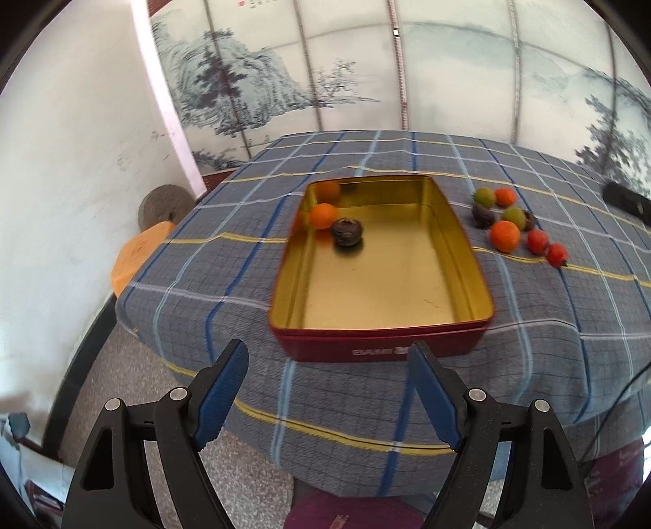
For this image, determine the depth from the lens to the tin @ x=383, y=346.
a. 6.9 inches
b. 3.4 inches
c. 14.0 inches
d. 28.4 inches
a. 6.9 inches

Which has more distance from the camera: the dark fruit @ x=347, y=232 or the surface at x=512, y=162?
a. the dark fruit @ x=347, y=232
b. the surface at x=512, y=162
b. the surface at x=512, y=162

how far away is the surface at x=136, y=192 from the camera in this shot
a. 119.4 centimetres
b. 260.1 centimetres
a. 119.4 centimetres

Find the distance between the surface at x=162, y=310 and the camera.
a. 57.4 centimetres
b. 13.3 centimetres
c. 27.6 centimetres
c. 27.6 centimetres

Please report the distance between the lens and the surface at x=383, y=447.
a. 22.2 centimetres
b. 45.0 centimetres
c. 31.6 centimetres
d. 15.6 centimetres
d. 15.6 centimetres

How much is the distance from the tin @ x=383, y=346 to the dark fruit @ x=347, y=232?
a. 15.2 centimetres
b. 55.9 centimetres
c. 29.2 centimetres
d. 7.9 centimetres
a. 15.2 centimetres

